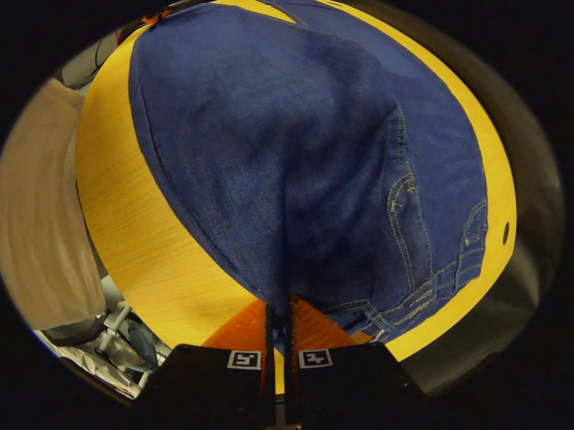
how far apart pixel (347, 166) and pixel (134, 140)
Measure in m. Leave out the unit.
0.17

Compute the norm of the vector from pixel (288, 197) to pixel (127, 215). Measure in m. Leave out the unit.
0.13

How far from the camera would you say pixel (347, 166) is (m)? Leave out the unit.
0.13

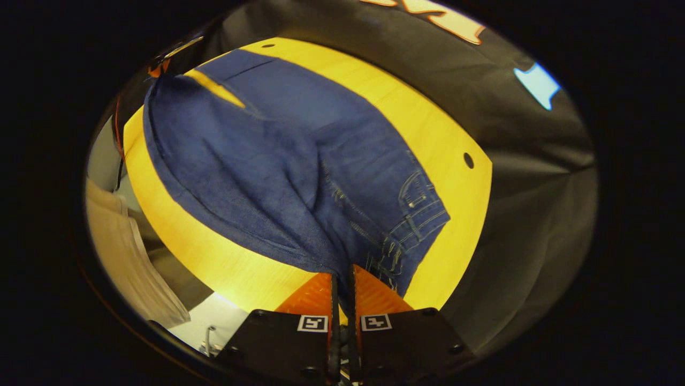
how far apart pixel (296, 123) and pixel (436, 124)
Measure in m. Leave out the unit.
0.37

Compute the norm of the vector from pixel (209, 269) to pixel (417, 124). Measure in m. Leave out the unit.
0.55

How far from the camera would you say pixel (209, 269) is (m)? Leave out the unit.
0.18

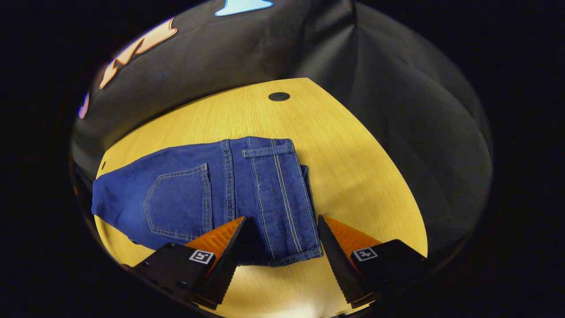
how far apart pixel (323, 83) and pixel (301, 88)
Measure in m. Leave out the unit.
0.19

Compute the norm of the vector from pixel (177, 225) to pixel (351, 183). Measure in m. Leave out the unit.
0.26

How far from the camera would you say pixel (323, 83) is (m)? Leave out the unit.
0.47

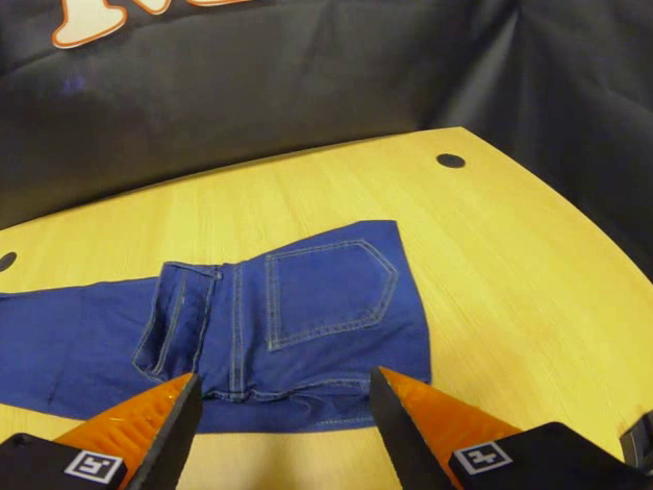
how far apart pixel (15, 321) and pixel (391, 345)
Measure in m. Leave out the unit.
0.47

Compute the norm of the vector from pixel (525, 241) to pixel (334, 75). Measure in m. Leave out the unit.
0.43

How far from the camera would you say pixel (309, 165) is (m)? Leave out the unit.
0.58

